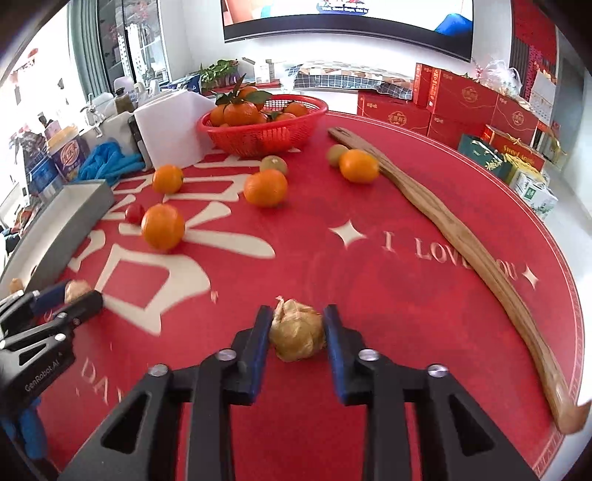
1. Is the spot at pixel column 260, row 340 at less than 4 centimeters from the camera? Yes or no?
no
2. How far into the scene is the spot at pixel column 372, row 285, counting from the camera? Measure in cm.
14 centimeters or so.
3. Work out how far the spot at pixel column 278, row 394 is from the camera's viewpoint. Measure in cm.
I'd estimate 10 centimeters.
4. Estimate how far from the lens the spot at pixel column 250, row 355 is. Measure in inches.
Around 3 inches.
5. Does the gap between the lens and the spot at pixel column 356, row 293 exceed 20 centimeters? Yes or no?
no
